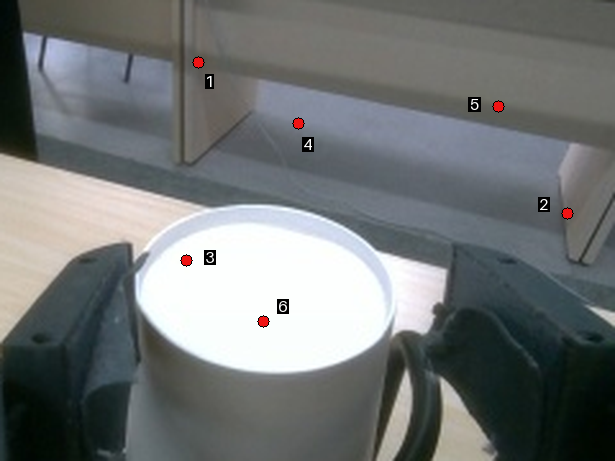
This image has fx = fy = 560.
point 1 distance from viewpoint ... 1.60 metres
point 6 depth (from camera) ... 0.09 metres
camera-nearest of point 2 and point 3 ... Point 3
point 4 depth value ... 2.11 metres
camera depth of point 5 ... 1.45 metres
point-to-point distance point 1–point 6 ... 1.62 metres
